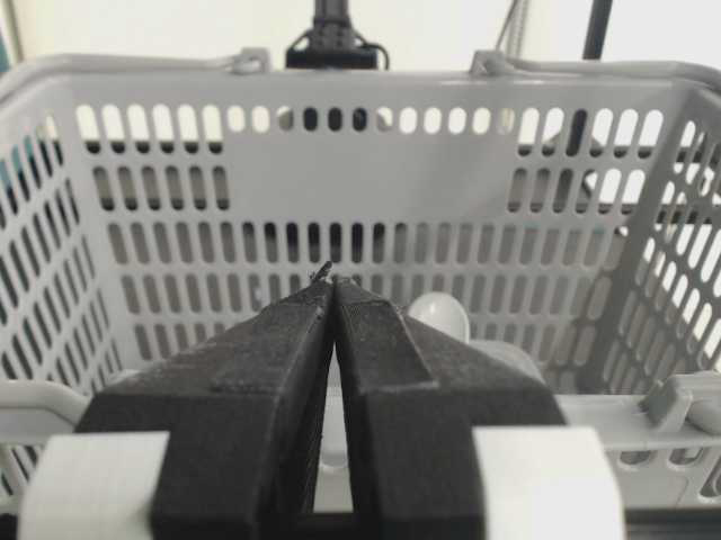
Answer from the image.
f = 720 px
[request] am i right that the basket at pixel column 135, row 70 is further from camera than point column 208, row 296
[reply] no
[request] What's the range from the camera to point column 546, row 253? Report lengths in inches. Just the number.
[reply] 22.5
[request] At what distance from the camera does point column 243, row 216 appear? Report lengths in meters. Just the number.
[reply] 0.523
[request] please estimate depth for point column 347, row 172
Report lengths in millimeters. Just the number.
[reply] 508
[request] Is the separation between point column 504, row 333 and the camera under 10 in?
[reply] no
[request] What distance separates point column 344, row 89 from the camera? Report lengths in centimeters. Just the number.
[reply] 45.6
